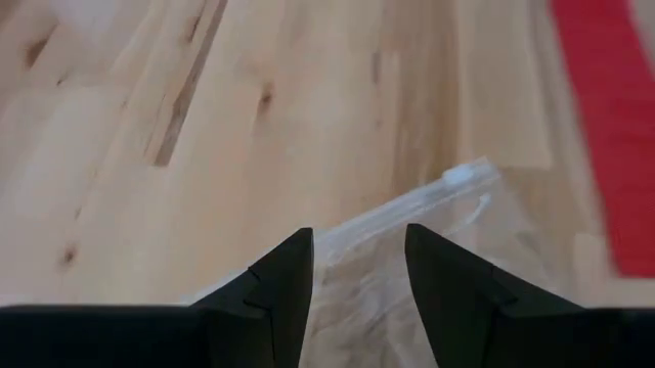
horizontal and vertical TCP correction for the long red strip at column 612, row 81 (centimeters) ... right 16.6, then up 4.8
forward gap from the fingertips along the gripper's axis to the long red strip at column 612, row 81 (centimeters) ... 11.9
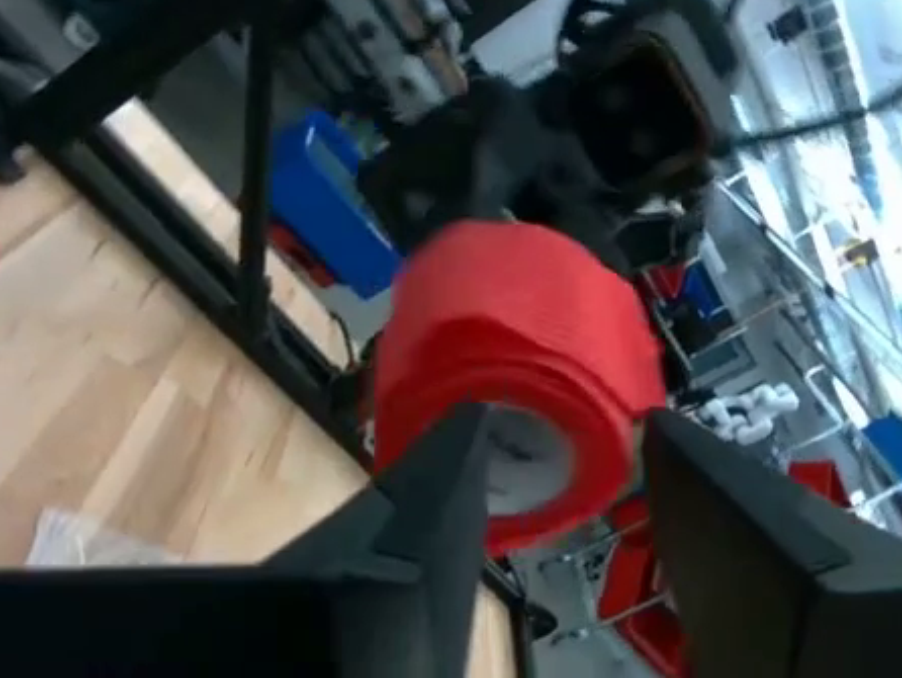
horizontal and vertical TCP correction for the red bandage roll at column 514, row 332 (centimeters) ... left 0.9, then up 1.0
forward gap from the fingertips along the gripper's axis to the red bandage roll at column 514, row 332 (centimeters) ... 1.9
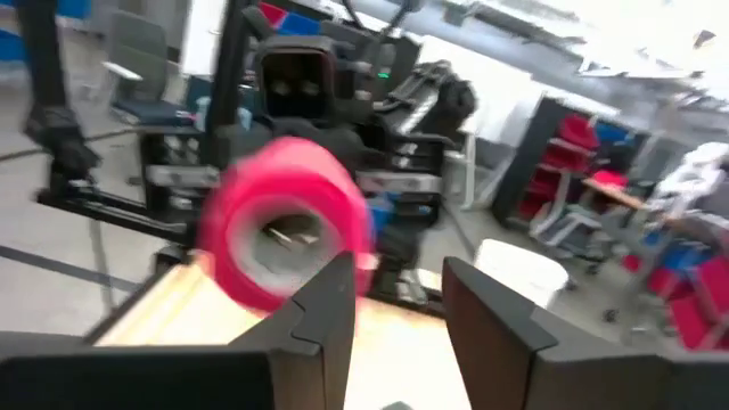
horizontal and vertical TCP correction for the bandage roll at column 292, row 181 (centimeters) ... left 3.2, then up 2.5
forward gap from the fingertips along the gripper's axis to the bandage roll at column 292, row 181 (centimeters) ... 0.6
